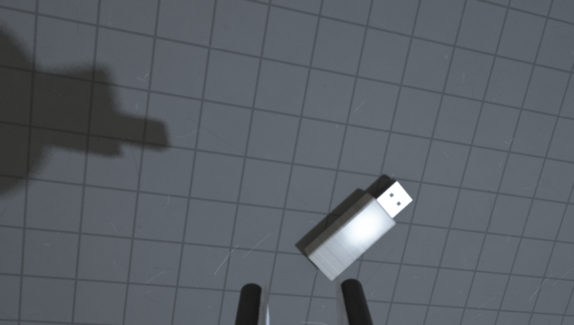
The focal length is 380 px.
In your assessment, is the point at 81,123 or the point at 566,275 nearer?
the point at 81,123

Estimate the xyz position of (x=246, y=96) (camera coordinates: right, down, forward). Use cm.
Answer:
(-1.6, -2.6, 15.0)

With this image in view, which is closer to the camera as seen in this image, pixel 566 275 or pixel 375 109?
pixel 375 109

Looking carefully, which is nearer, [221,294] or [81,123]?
[81,123]

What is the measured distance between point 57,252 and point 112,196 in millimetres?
32

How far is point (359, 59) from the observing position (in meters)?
0.15

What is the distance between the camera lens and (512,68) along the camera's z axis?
167 millimetres

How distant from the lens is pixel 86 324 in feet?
0.52

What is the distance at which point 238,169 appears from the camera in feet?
0.51

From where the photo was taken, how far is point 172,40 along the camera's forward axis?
0.14m

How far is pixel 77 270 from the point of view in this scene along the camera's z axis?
153mm

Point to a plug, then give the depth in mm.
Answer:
(357, 229), 161 mm

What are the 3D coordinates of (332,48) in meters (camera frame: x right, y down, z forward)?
(0.018, -0.045, 0.152)

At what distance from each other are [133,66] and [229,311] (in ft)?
0.36

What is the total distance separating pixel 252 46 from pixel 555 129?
0.14 meters

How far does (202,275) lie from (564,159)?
17.6 centimetres

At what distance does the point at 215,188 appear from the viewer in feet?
0.51

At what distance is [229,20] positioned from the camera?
14.3 cm
